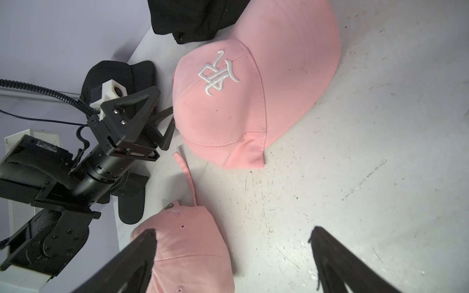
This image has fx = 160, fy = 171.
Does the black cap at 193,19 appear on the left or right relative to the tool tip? left
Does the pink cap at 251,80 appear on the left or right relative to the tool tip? right
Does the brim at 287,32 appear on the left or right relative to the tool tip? right
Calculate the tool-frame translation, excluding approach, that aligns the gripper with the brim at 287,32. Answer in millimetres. right: 52 millimetres / up: 107 millimetres
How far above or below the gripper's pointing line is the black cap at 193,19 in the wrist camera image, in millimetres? up: 133 millimetres
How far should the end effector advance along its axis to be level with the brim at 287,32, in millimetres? 124 millimetres
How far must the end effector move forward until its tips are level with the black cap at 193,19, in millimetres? 232 millimetres
